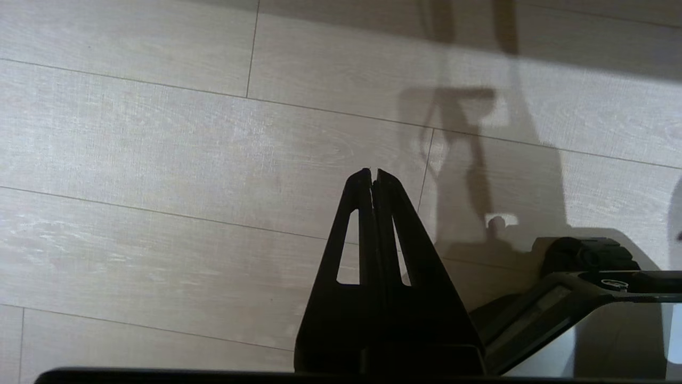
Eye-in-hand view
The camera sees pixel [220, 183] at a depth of fifty-four centimetres.
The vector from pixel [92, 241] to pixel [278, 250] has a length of thirty-one centimetres.
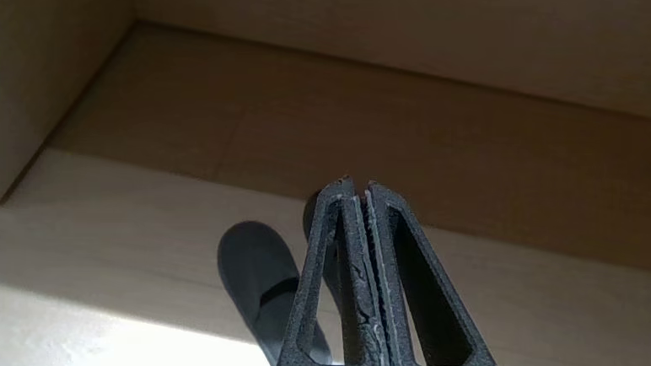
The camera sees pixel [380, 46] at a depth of one hundred twelve centimetres.
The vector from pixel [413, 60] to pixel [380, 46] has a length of seven centimetres.
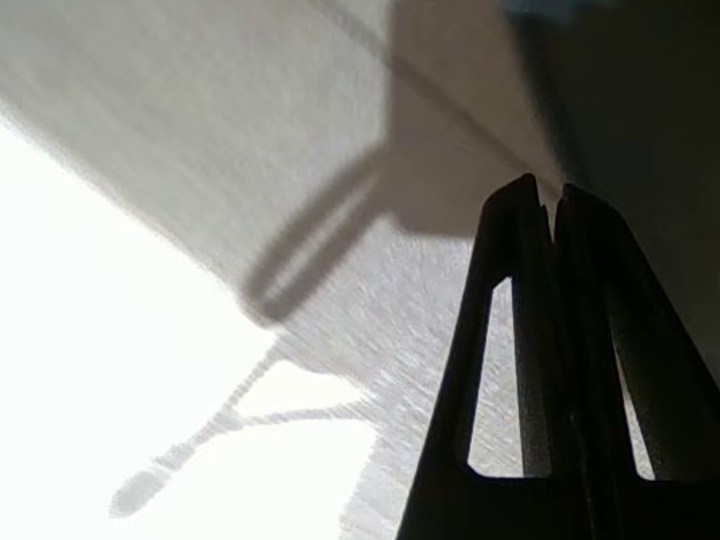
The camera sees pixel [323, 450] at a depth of twenty-two centimetres.
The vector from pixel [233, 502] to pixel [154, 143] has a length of ten centimetres.
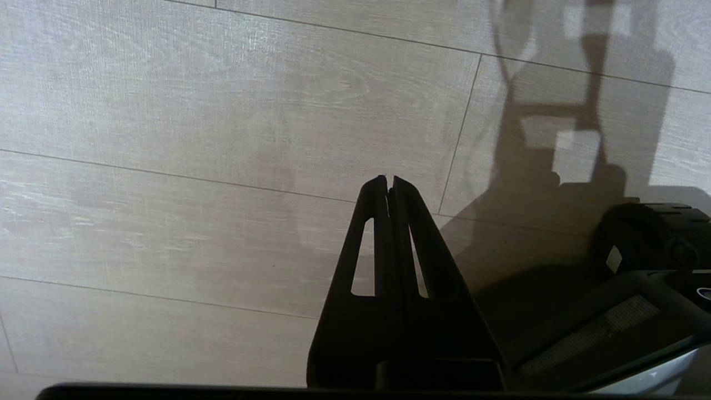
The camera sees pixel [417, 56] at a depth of thirty-nine centimetres.
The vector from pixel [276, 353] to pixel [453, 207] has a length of thirty-six centimetres.
